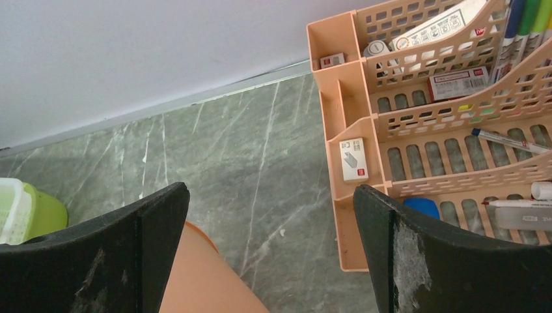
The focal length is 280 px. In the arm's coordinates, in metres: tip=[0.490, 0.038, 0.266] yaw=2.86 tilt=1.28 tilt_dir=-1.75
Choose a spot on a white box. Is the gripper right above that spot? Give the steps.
White box: pixel (353, 156)
Spot straight below the gripper: (338, 239)
Offset right in the image: about 0.033 m
Offset up in the image: about 0.097 m
Image right, in the arm's axes = (cos(yaw), sin(yaw)) = (cos(2.86), sin(2.86)) = (-0.961, 0.278)
Image up, in the arm's axes = (-sin(yaw), cos(yaw)) = (-0.278, -0.961)
Move = offset right * image right + offset up * image up = 0.033 * (-0.961, 0.278) + 0.097 * (-0.278, -0.961) = (-0.059, -0.084) m
Goal = tip + move = (0.490, 0.038) + (-0.059, -0.084) = (0.431, -0.046) m
Length of the move = sqrt((-0.059)^2 + (-0.084)^2) = 0.103 m
Lined up (within 0.02 m)? 0.103 >= 0.02, so no
